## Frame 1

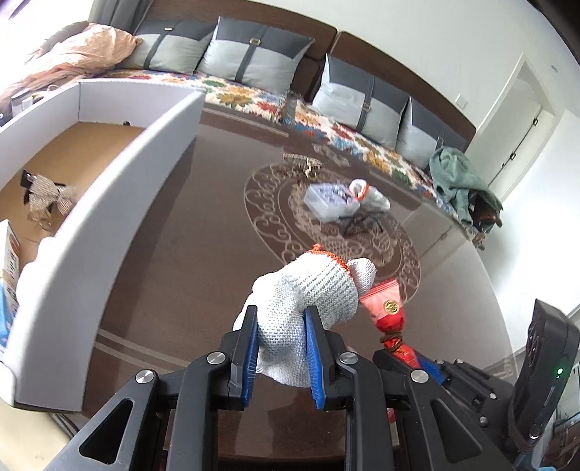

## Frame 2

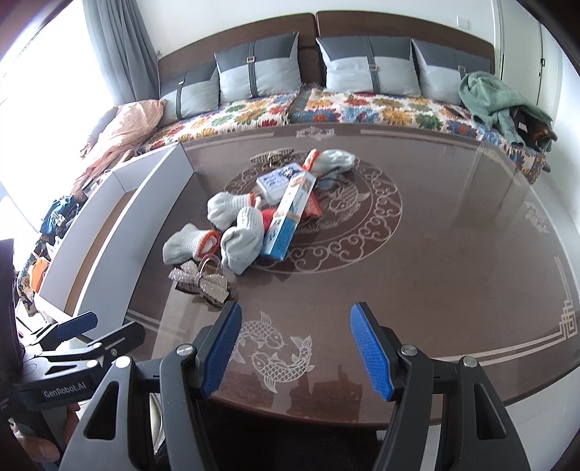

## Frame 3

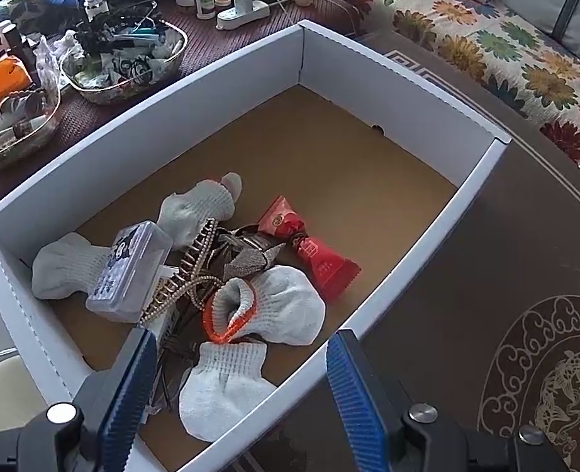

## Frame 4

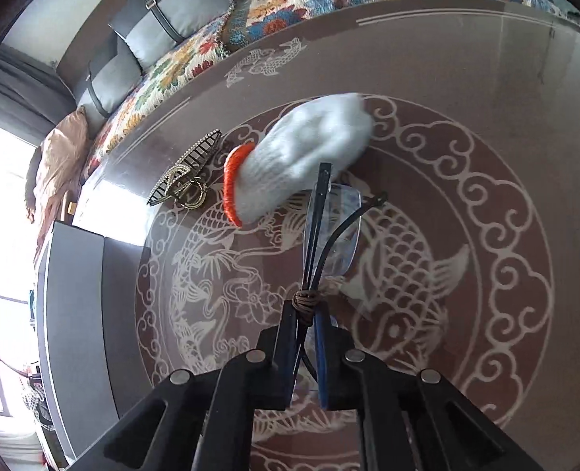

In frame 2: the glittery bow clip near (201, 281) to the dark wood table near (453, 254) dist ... 37.5 cm
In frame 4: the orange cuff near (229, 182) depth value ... 14.5 cm
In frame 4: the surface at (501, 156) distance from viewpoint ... 11.0 cm
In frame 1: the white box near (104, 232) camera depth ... 15.1 cm
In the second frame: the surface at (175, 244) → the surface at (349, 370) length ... 32.2 cm
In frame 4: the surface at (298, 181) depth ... 13.8 cm
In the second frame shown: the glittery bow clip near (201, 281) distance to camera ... 27.3 cm
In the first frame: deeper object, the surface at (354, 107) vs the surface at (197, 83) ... the surface at (354, 107)
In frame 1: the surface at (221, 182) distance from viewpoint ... 35.8 cm
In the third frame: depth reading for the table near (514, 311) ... 38.1 cm
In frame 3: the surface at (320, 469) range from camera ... 29.5 cm
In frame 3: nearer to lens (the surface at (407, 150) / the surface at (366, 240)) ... the surface at (366, 240)
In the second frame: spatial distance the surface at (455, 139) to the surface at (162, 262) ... 84.6 cm
